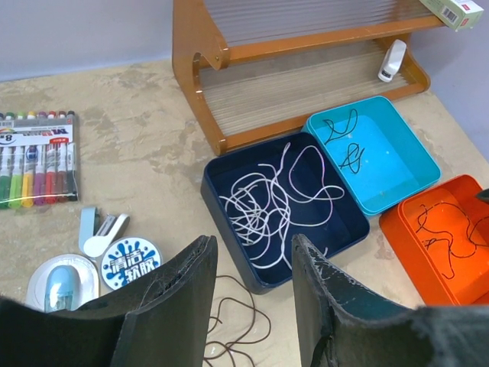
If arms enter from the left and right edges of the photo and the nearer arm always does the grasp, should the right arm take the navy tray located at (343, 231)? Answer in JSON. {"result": "yes"}
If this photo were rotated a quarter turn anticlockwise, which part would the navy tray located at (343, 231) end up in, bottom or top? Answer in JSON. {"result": "top"}
